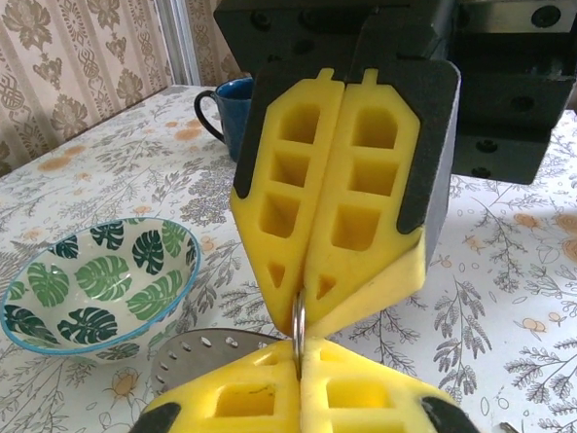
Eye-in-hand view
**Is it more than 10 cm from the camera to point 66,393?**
Yes

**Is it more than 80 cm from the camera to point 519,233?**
No

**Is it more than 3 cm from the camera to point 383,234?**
Yes

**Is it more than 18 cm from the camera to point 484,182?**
Yes

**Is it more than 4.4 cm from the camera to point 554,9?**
Yes

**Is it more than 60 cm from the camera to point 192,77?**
Yes

